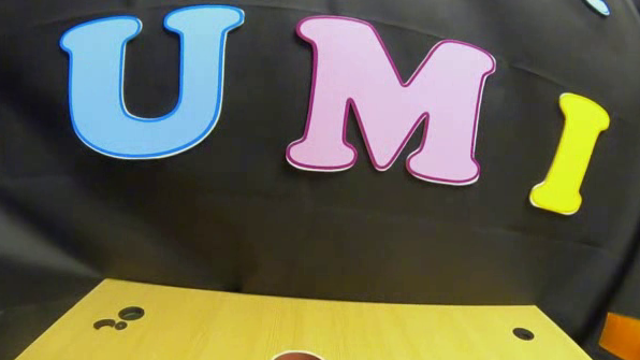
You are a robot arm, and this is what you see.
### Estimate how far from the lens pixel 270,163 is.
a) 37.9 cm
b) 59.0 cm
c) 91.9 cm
b) 59.0 cm

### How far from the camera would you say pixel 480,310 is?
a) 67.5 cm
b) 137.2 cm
a) 67.5 cm

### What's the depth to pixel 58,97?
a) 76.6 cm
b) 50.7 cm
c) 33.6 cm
b) 50.7 cm

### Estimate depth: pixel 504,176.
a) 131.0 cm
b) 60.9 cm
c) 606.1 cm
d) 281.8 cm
b) 60.9 cm

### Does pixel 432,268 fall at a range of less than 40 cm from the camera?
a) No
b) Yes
a) No

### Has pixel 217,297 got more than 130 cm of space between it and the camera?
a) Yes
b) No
b) No

